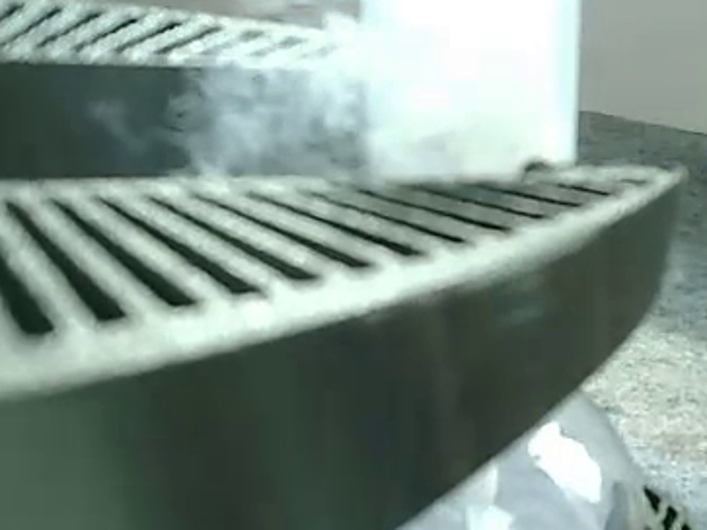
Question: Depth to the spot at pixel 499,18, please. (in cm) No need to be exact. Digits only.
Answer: 6

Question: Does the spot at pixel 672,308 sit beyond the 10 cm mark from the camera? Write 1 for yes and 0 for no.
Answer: 1

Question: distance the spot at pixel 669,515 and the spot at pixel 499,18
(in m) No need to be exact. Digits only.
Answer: 0.07

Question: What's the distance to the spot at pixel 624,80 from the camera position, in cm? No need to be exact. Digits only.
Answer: 45

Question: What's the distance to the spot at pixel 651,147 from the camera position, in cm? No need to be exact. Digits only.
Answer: 43

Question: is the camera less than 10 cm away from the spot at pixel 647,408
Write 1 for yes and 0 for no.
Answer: 0

